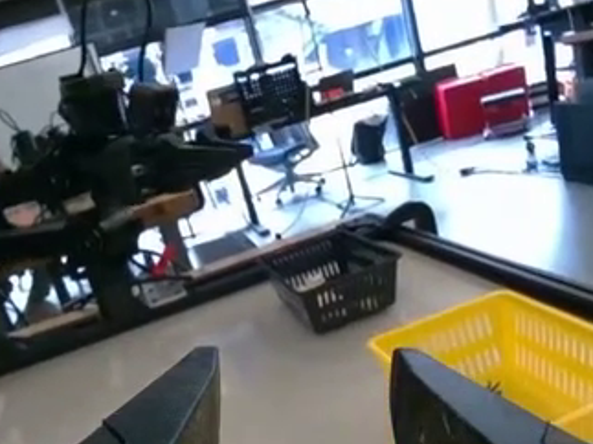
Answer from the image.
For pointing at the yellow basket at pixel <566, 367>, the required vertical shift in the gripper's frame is down.
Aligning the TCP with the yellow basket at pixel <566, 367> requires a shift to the right.
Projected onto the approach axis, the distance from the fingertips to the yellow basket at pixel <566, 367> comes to 24.1 cm.
